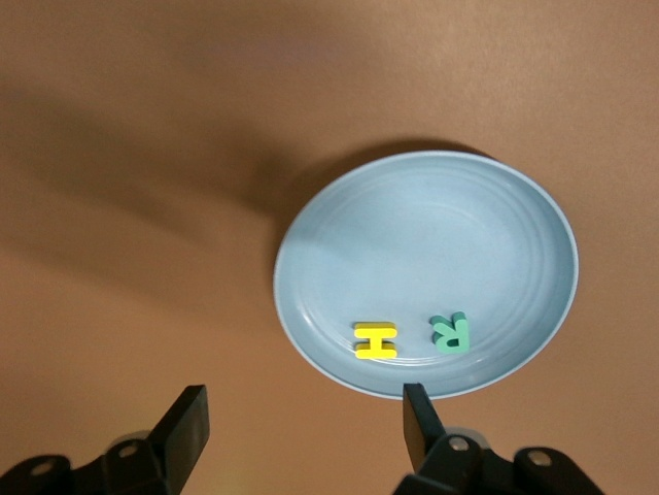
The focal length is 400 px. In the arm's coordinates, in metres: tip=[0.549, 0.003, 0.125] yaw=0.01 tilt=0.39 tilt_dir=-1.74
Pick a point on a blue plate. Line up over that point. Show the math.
Blue plate: pixel (340, 241)
Spot straight below the gripper: (325, 252)
Error right in the image ~ 0.010 m
Error up in the image ~ 0.008 m
Image right, in the arm's axes = (cos(yaw), sin(yaw)) = (cos(0.01), sin(0.01)) = (1.000, 0.010)
Image up, in the arm's axes = (-sin(yaw), cos(yaw)) = (-0.010, 1.000)
Move = error right * image right + error up * image up = 0.010 * (1.000, 0.010) + 0.008 * (-0.010, 1.000) = (0.010, 0.008) m
Target = tip + move = (0.549, 0.003) + (0.010, 0.008) = (0.559, 0.011) m
Distance to move = sqrt(0.010**2 + 0.008**2) = 0.013 m
Lined up before moving (within 0.02 m)? 0.013 < 0.02, so yes
